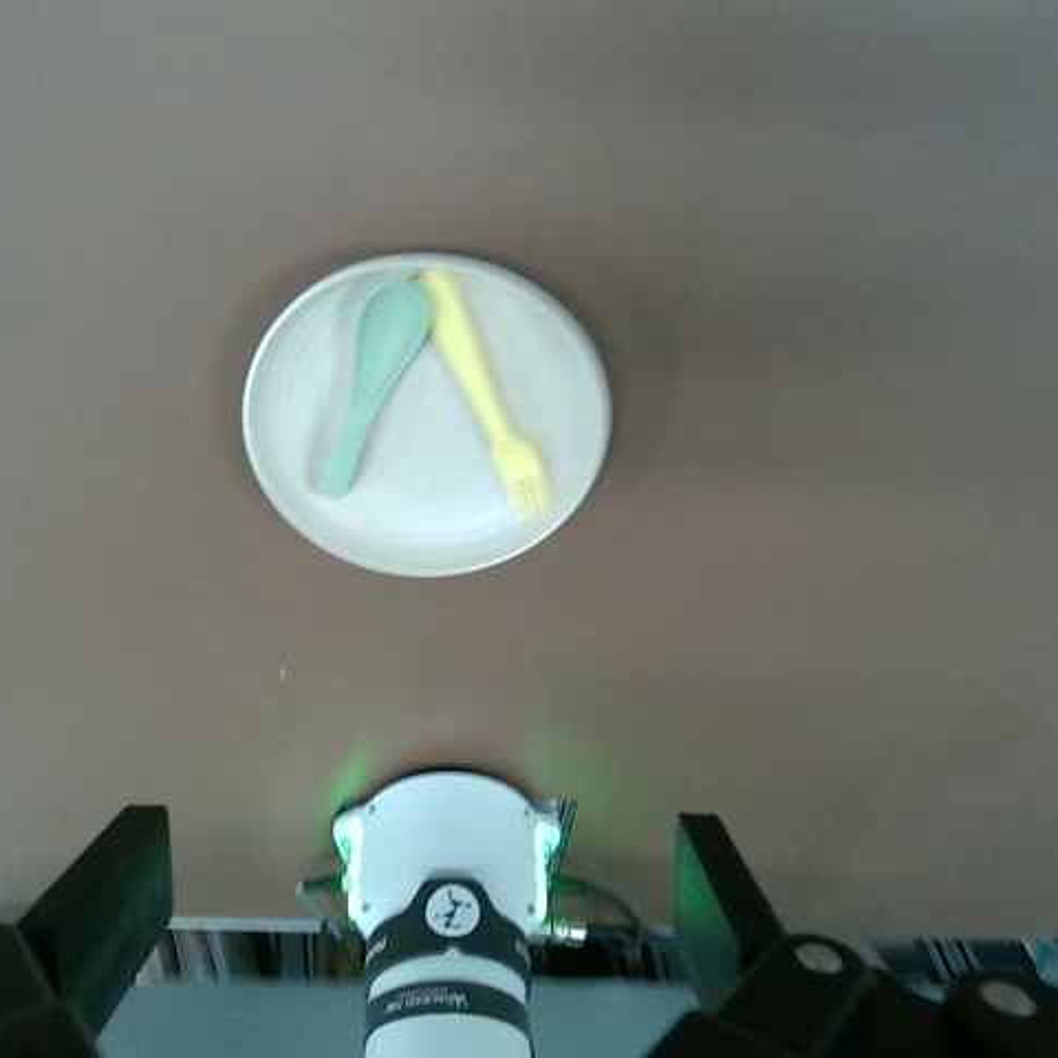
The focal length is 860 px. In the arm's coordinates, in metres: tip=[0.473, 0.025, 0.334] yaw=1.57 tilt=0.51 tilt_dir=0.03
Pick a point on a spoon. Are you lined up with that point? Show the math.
Spoon: at (395, 320)
Going straight down, the gripper lands at: (441, 295)
Offset right in the picture: about -0.024 m
Offset up in the picture: about -0.012 m
Picture right, in the arm's axes = (cos(yaw), sin(yaw)) = (cos(1.57), sin(1.57)) = (0.001, 1.000)
Picture up, in the arm's axes = (-sin(yaw), cos(yaw)) = (-1.000, 0.001)
Move = offset right * picture right + offset up * picture up = -0.024 * (0.001, 1.000) + (-0.012) * (-1.000, 0.001) = (0.012, -0.024) m
New position = tip + move = (0.473, 0.025) + (0.012, -0.024) = (0.485, 0.001) m
Distance to move = sqrt(0.012^2 + (-0.024)^2) = 0.027 m
Lined up (within 0.02 m)? 0.027 >= 0.02, so no
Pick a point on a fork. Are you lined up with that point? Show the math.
Fork: at (519, 461)
Going straight down, the gripper lands at: (441, 295)
Offset right in the picture: about 0.041 m
Offset up in the picture: about -0.101 m
Picture right, in the arm's axes = (cos(yaw), sin(yaw)) = (cos(1.57), sin(1.57)) = (0.001, 1.000)
Picture up, in the arm's axes = (-sin(yaw), cos(yaw)) = (-1.000, 0.001)
Move = offset right * picture right + offset up * picture up = 0.041 * (0.001, 1.000) + (-0.101) * (-1.000, 0.001) = (0.101, 0.041) m
New position = tip + move = (0.473, 0.025) + (0.101, 0.041) = (0.574, 0.066) m
Distance to move = sqrt(0.101^2 + 0.041^2) = 0.109 m
Lined up (within 0.02 m)? 0.109 >= 0.02, so no
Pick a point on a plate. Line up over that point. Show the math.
Plate: at (424, 512)
Going straight down, the gripper lands at: (441, 295)
Offset right in the picture: about -0.017 m
Offset up in the picture: about -0.138 m
Picture right, in the arm's axes = (cos(yaw), sin(yaw)) = (cos(1.57), sin(1.57)) = (0.001, 1.000)
Picture up, in the arm's axes = (-sin(yaw), cos(yaw)) = (-1.000, 0.001)
Move = offset right * picture right + offset up * picture up = -0.017 * (0.001, 1.000) + (-0.138) * (-1.000, 0.001) = (0.138, -0.017) m
New position = tip + move = (0.473, 0.025) + (0.138, -0.017) = (0.611, 0.008) m
Distance to move = sqrt(0.138^2 + (-0.017)^2) = 0.139 m
Lined up to begin with (within 0.02 m)? 0.139 >= 0.02, so no
